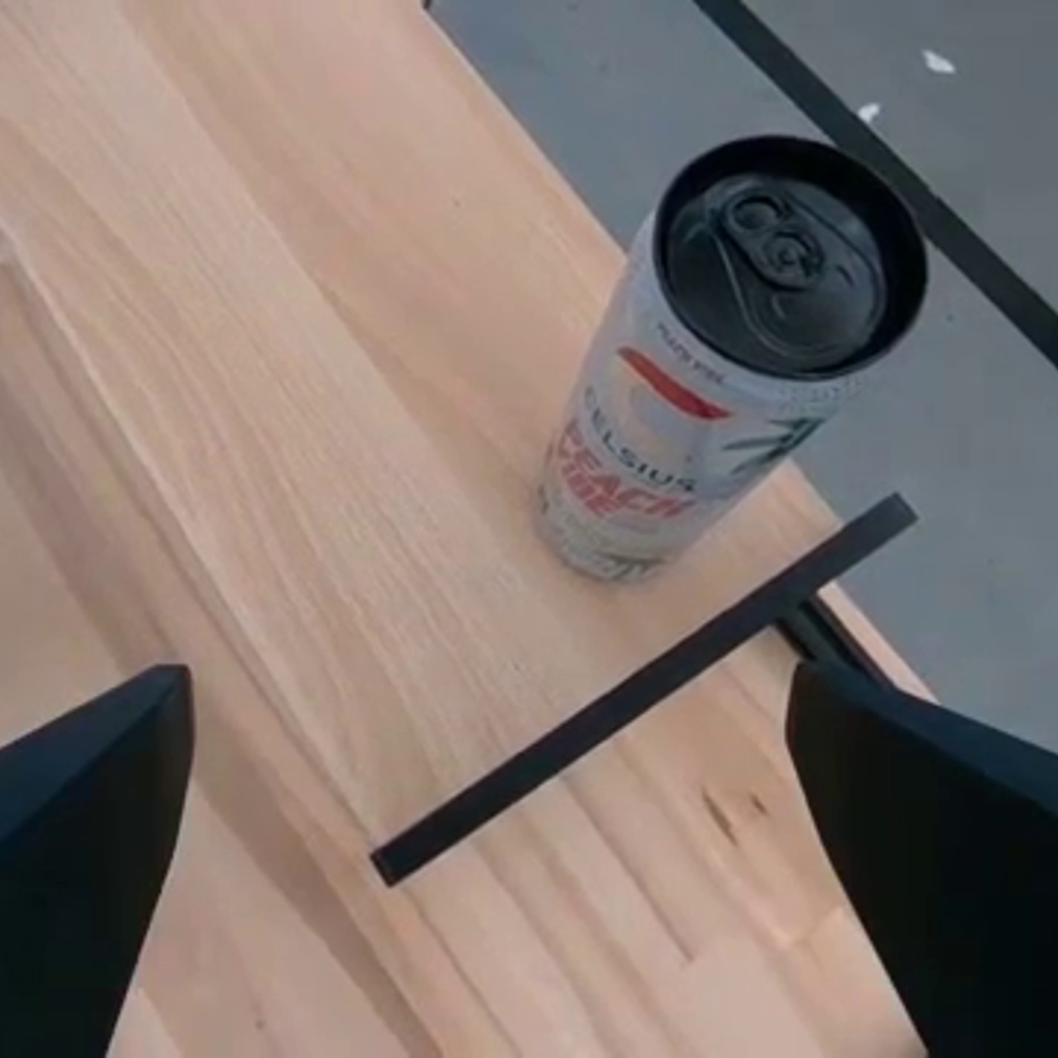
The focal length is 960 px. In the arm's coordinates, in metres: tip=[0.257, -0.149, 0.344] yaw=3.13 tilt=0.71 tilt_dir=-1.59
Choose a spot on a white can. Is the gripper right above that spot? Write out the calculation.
White can: pixel (730, 354)
Where the gripper would land: (441, 809)
Gap right in the picture ≈ 0.049 m
Gap up in the picture ≈ 0.074 m
Picture right, in the arm's axes = (cos(yaw), sin(yaw)) = (cos(3.13), sin(3.13)) = (-1.000, 0.012)
Picture up, in the arm's axes = (-sin(yaw), cos(yaw)) = (-0.012, -1.000)
Move = gap right × picture right + gap up × picture up = 0.049 × (-1.000, 0.012) + 0.074 × (-0.012, -1.000) = (-0.050, -0.073) m
Target = tip + move = (0.257, -0.149) + (-0.050, -0.073) = (0.207, -0.222) m
Distance to move = √((-0.050)² + (-0.073)²) = 0.088 m
Lined up (within 0.02 m)? 0.088 ≥ 0.02, so no
